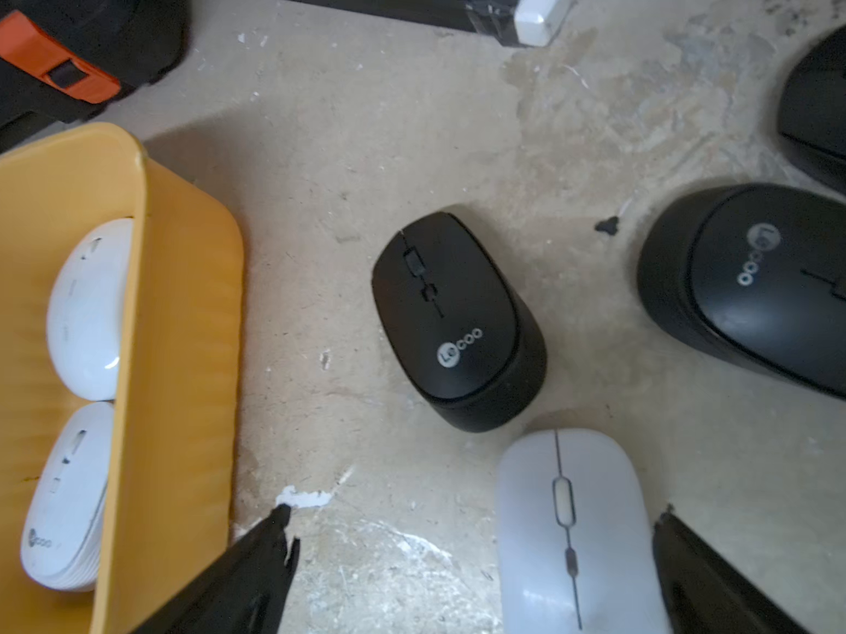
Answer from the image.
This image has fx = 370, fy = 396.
TCP vertical move in camera frame for the white mice at (x=582, y=602):
down
required fingertip move to reach the yellow bin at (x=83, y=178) (mm):
225 to the left, 64 up and 163 forward
the white mice at (x=582, y=602) sideways distance from gripper (mm):
42 to the right
lateral gap from the fingertips to the white mouse at (x=83, y=319) (mm):
224 to the left
